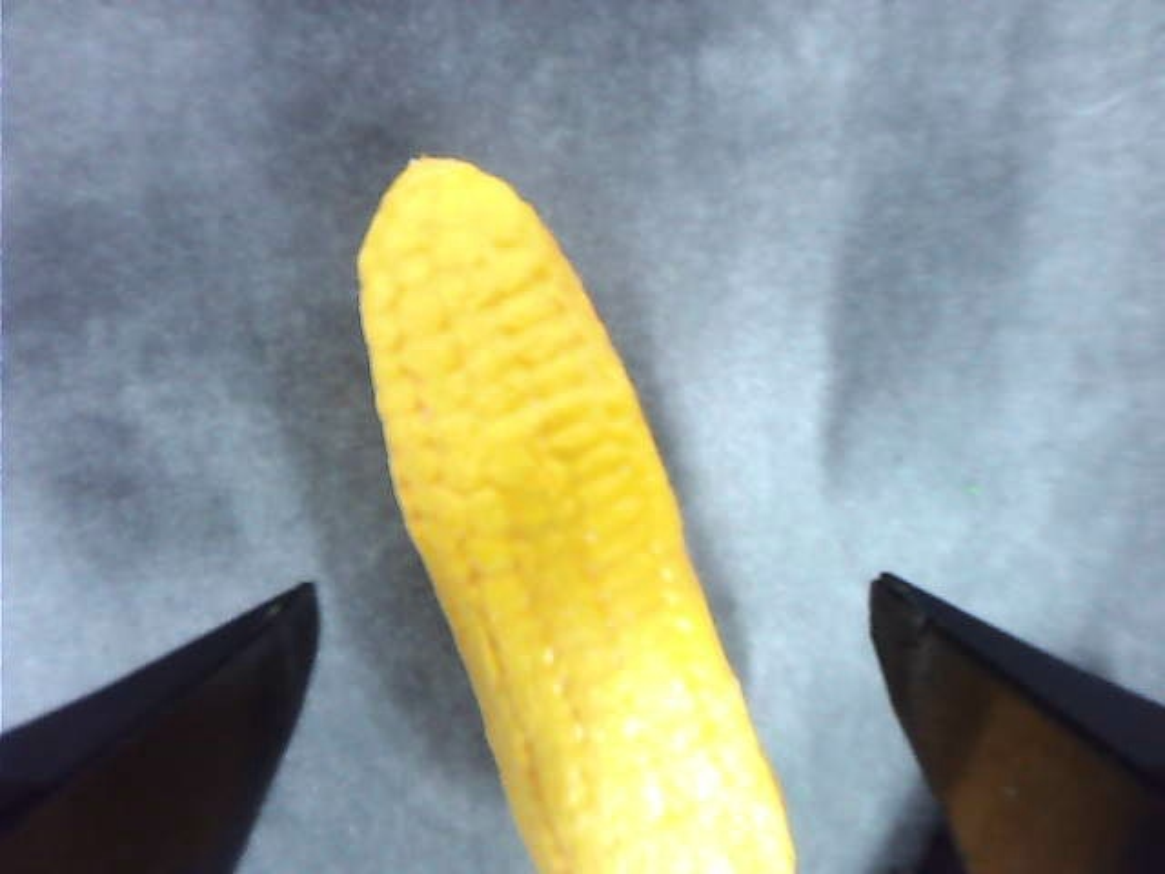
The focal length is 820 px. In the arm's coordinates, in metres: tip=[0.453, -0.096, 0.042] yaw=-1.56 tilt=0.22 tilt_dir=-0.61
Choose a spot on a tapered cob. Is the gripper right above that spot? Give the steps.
Tapered cob: pixel (548, 548)
Where the gripper would land: (576, 548)
Offset right in the picture ≈ -0.008 m
Offset up in the picture ≈ 0.012 m
Picture right, in the arm's axes = (cos(yaw), sin(yaw)) = (cos(-1.56), sin(-1.56)) = (0.011, -1.000)
Picture up, in the arm's axes = (-sin(yaw), cos(yaw)) = (1.000, 0.011)
Move = offset right × picture right + offset up × picture up = -0.008 × (0.011, -1.000) + 0.012 × (1.000, 0.011) = (0.012, 0.008) m
New position = tip + move = (0.453, -0.096) + (0.012, 0.008) = (0.465, -0.088) m
Length of the move = √(0.012² + 0.008²) = 0.014 m
Lined up (within 0.02 m)? 0.014 < 0.02, so yes
